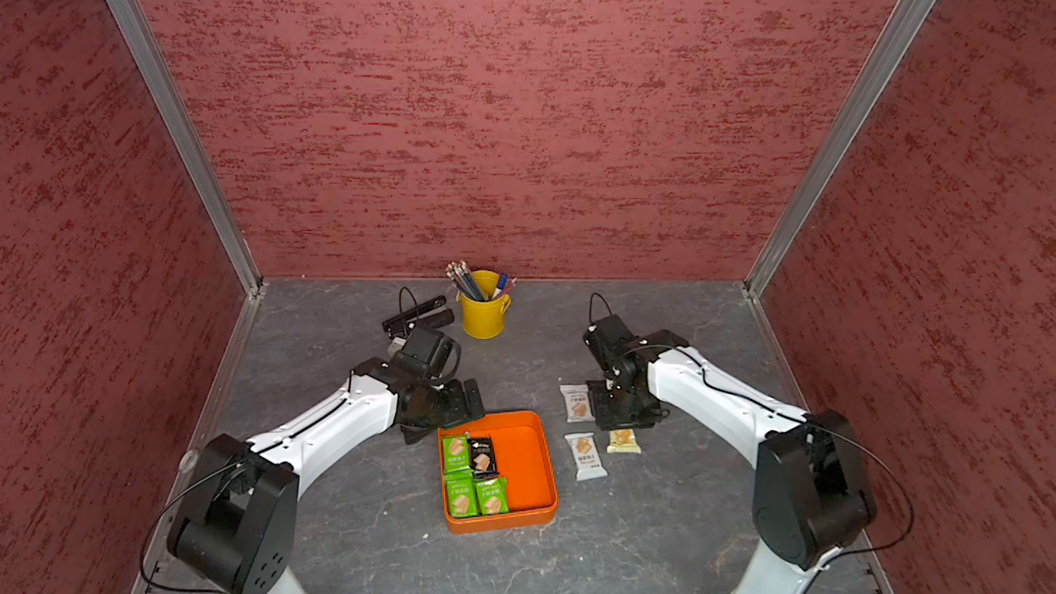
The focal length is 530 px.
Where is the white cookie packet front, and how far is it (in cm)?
(583, 452), 94.8 cm
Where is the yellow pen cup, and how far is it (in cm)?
(482, 319), 110.6 cm
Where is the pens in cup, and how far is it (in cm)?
(461, 276), 101.8 cm
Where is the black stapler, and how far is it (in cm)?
(434, 313), 114.6 cm
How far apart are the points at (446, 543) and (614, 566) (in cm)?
27.2
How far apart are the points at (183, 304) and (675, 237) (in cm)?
102.7
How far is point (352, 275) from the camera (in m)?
1.27
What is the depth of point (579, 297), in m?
1.21
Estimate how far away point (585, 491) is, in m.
0.92
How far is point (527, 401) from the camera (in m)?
1.03
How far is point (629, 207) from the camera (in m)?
1.11
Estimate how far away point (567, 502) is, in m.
0.91
